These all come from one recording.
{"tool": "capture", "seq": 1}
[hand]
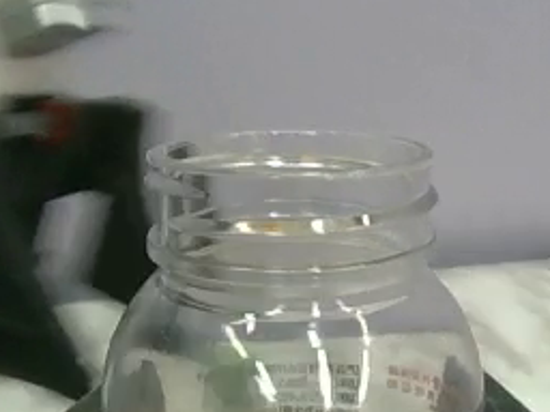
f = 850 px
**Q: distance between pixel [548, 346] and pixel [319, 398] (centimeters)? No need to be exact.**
85 centimeters

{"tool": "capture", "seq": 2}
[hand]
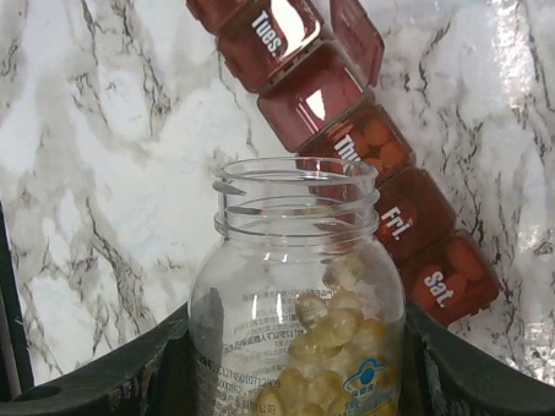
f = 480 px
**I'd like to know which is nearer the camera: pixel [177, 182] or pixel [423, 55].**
Pixel [423, 55]

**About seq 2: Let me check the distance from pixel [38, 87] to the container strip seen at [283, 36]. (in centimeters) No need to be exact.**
15 centimeters

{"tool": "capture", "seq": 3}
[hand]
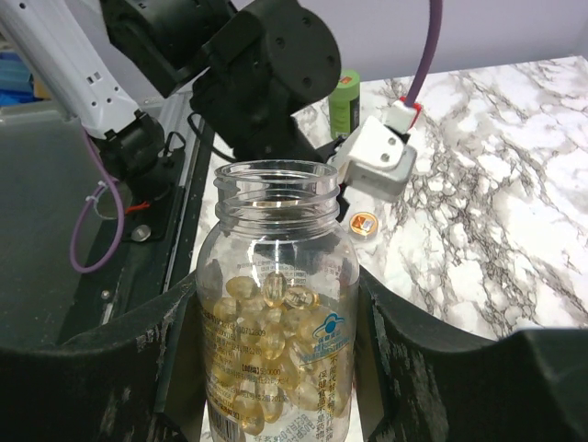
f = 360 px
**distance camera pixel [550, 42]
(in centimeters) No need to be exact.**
70 centimeters

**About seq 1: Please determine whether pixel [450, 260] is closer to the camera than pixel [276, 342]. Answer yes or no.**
No

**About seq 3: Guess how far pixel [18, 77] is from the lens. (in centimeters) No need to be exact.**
167 centimeters

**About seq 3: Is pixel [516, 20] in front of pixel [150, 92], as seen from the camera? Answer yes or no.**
Yes

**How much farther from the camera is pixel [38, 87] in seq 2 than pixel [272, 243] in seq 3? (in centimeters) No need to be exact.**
17 centimeters

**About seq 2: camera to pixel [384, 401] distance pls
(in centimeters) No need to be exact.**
10 centimeters

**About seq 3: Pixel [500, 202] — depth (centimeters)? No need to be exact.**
50 centimeters

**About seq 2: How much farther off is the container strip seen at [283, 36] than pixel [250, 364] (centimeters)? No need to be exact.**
9 centimeters

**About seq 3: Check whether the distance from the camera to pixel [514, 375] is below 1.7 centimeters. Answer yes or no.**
No

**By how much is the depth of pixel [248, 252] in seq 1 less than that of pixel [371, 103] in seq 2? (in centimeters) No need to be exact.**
7 centimeters

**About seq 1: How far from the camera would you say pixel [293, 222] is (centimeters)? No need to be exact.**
10 centimeters

